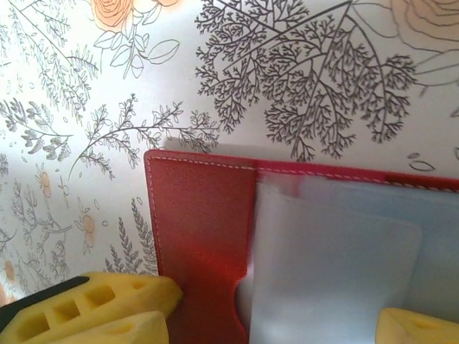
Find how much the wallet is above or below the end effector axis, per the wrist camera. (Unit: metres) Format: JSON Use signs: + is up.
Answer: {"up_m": 0.007}
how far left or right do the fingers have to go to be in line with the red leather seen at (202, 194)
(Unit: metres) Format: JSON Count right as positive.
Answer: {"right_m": -0.026}
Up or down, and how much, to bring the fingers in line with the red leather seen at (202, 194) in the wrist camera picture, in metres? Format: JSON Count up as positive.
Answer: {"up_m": 0.016}
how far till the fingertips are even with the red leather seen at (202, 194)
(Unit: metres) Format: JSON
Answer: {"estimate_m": 0.051}
